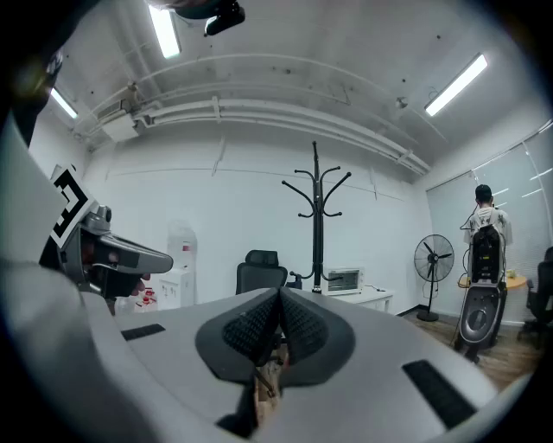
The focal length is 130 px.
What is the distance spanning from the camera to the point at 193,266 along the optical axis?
138.4 cm

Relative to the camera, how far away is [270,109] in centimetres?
146.1

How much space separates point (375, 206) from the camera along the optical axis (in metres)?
1.948

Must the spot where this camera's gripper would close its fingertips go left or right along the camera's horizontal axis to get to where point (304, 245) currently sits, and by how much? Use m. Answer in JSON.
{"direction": "right", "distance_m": 0.341}

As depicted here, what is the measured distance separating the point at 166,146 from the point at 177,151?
13.99 inches

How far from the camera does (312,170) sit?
1.911m

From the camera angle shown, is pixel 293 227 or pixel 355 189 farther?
pixel 355 189

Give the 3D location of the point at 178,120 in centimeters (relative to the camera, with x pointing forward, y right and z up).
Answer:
(141.6, -155.3, 159.6)

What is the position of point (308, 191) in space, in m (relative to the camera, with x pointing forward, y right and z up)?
(1.813, 0.422, 0.454)

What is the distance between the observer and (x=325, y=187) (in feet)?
6.150

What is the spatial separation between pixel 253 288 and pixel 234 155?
6.011ft

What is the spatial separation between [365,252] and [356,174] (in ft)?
4.415

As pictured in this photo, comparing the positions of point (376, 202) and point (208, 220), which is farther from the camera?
point (376, 202)

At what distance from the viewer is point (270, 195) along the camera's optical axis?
1721 millimetres

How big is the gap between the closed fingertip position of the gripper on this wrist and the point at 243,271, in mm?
1372

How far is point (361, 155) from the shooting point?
220.3 centimetres

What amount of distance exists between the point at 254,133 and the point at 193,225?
174.0 cm

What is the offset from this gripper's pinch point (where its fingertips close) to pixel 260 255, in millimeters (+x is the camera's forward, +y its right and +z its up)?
(1282, -188, -297)

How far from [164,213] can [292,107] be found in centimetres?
222.7

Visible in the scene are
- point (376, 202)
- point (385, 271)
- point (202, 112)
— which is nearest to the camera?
point (202, 112)

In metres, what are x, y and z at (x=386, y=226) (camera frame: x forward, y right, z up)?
(1.897, 1.882, -0.048)

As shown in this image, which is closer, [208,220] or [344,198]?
[208,220]

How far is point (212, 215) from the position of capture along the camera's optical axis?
1.555 m

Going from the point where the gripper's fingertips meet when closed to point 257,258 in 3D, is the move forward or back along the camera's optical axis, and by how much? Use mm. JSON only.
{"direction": "forward", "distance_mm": 1273}

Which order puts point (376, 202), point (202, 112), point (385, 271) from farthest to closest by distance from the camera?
point (376, 202)
point (385, 271)
point (202, 112)

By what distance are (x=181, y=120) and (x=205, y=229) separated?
1.767 m

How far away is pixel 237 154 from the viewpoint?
1.804 m
